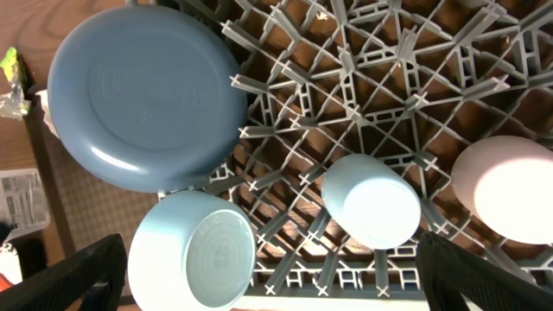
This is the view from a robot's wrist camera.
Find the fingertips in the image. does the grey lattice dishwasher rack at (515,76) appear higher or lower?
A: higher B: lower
A
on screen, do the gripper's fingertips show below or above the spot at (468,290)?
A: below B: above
B
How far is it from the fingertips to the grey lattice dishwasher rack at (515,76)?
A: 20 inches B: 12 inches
B
